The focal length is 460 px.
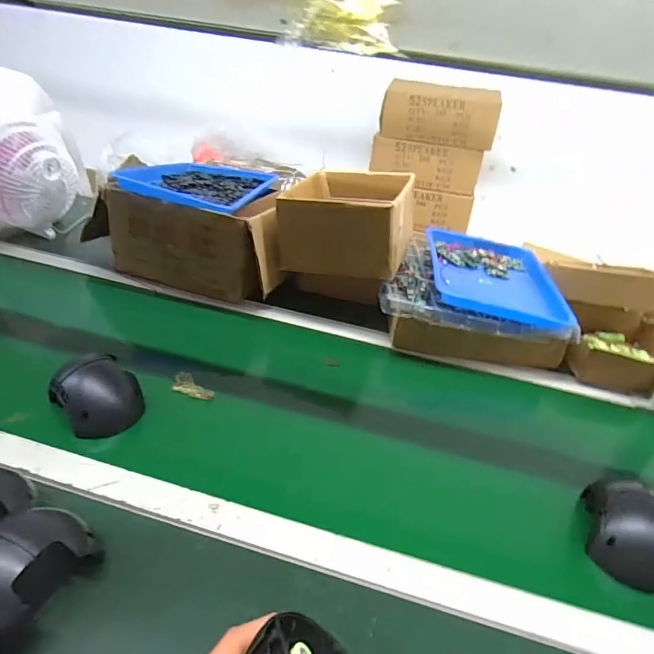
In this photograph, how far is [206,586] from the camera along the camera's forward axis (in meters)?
0.440

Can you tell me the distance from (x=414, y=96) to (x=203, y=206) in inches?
54.24

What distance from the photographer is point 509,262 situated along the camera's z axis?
39.99 inches

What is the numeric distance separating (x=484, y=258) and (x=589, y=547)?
63.3cm

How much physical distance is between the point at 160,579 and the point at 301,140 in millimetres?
2228

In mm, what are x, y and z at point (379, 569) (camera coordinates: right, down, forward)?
(54, 245, 467)

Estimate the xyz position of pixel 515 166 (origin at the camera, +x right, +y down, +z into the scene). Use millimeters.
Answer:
(909, -774, 2222)

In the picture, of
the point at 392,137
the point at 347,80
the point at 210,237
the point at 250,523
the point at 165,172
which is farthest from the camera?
the point at 347,80

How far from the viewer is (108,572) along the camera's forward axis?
1.402ft

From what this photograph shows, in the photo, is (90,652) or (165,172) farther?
(165,172)

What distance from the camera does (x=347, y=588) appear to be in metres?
0.446

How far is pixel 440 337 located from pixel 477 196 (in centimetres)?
171.6

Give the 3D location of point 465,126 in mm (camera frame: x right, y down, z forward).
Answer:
(567, -818, 1886)

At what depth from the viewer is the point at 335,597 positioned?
438 millimetres

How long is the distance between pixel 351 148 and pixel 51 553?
226.7 centimetres

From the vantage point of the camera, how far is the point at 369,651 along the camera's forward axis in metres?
0.405

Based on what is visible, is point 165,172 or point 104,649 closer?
point 104,649

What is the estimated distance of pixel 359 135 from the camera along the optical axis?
2307mm

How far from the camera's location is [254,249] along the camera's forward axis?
2.756 ft

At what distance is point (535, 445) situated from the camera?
2.981ft

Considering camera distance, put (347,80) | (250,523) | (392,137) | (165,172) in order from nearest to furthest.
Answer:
1. (250,523)
2. (165,172)
3. (392,137)
4. (347,80)

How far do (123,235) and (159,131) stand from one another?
4.583 ft

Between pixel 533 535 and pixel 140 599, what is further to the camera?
pixel 533 535
